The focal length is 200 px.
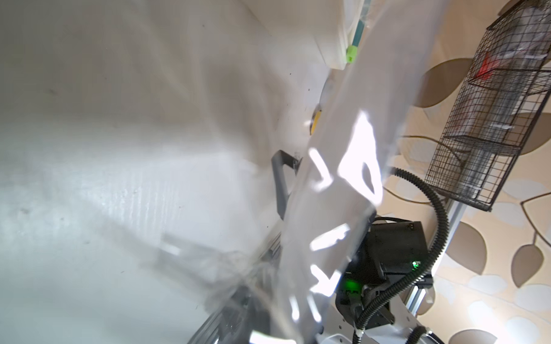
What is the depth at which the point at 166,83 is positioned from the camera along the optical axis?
12.4 cm

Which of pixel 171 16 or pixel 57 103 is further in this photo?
pixel 171 16

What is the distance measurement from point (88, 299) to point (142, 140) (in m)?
0.095

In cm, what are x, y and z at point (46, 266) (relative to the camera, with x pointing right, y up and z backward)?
(-11.0, -4.2, -9.9)

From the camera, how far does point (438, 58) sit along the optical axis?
0.513m

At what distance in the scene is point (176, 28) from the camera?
11.8 cm

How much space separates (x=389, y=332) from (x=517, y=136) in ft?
1.710

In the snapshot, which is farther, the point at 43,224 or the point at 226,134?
the point at 226,134

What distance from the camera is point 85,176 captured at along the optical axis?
101mm

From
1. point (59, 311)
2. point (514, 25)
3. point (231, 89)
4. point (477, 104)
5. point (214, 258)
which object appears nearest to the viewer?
point (59, 311)

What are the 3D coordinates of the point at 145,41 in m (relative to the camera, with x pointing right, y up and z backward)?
(-0.068, 0.063, -0.105)

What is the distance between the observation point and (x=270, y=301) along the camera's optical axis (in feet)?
0.380

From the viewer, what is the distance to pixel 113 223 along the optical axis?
0.401 feet

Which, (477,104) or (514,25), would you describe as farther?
(477,104)

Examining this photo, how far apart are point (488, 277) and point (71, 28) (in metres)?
0.855

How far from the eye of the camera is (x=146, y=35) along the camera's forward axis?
105mm

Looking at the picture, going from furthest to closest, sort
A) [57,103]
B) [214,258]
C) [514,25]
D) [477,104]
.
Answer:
[477,104]
[514,25]
[214,258]
[57,103]

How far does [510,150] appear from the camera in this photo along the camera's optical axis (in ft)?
1.523

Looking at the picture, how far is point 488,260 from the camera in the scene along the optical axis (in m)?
0.537

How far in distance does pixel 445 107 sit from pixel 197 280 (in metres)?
0.660

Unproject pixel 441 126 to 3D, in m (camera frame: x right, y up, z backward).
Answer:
(0.437, 0.113, -0.531)

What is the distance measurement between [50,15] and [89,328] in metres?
0.161

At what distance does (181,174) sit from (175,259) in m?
0.080
